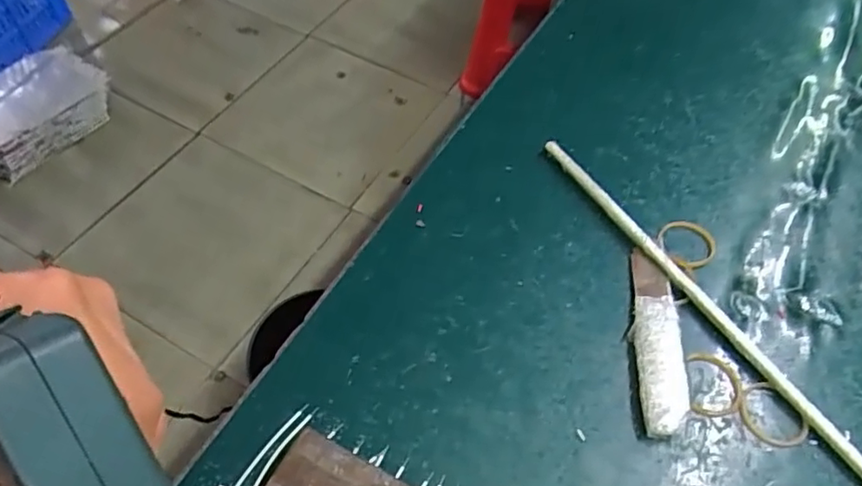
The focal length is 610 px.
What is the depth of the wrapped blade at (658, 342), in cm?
28.4
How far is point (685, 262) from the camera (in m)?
0.315
